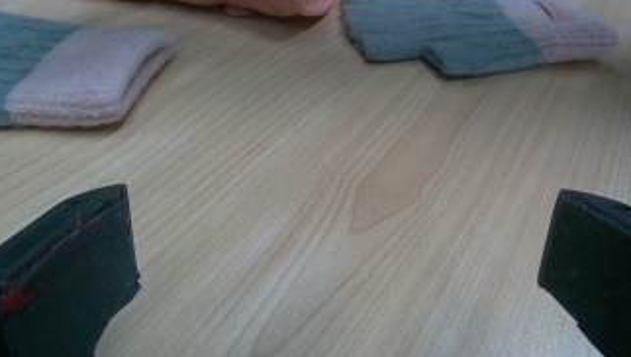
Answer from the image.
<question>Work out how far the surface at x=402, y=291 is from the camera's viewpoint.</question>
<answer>approximately 14.2 centimetres</answer>
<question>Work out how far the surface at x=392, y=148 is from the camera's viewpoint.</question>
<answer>approximately 19.7 centimetres</answer>
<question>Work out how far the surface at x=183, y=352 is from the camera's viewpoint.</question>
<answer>approximately 12.1 centimetres</answer>
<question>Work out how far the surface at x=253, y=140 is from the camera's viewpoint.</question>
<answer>approximately 19.4 centimetres</answer>
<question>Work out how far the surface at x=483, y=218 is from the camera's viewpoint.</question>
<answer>approximately 16.9 centimetres</answer>
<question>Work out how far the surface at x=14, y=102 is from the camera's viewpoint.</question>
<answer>approximately 18.5 centimetres</answer>
